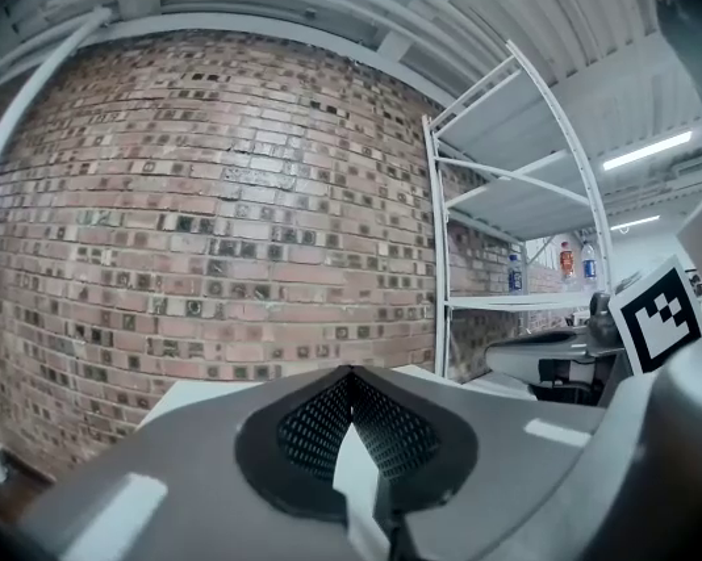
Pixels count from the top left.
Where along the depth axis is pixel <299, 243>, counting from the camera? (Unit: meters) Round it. 0.61 meters
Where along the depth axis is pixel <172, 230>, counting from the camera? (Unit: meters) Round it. 0.45 meters
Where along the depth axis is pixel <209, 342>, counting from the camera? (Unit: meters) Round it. 0.48 meters
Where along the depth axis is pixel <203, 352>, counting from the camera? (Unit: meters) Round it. 0.47 meters
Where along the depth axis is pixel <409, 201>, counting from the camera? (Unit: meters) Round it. 0.82 meters
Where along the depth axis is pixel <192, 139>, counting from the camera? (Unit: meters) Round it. 0.48 meters
